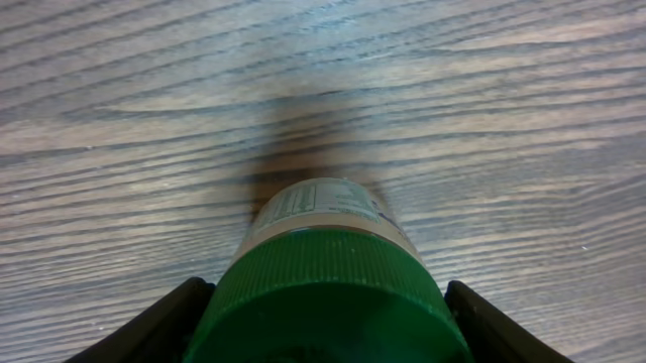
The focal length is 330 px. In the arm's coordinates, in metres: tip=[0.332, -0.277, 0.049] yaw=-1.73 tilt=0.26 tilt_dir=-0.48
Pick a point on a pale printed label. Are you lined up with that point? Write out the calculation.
Pale printed label: pixel (324, 202)
Going straight down, the gripper lands at: (311, 230)
Error right in the image ≈ 0.002 m
Error up in the image ≈ 0.026 m
Image right, in the arm's axes = (cos(yaw), sin(yaw)) = (cos(-1.73), sin(-1.73)) = (-0.159, -0.987)
Image up, in the arm's axes = (-sin(yaw), cos(yaw)) = (0.987, -0.159)
Move = error right × image right + error up × image up = 0.002 × (-0.159, -0.987) + 0.026 × (0.987, -0.159) = (0.025, -0.006) m
New position = tip + move = (0.332, -0.277) + (0.025, -0.006) = (0.357, -0.283) m
Distance to move = √(0.025² + (-0.006)²) = 0.026 m
Lined up (within 0.02 m)? 0.026 ≥ 0.02, so no
